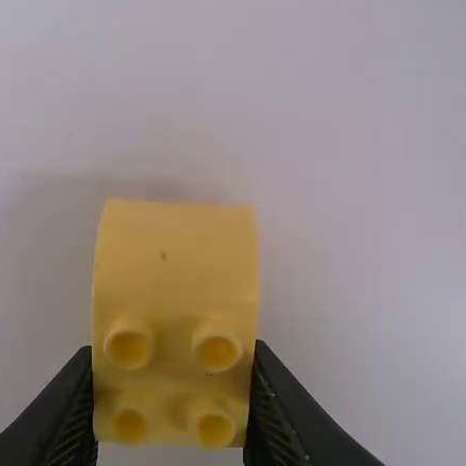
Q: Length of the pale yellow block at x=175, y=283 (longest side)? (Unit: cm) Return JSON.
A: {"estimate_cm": 5.0}
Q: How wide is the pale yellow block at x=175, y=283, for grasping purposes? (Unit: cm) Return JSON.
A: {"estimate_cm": 3.2}
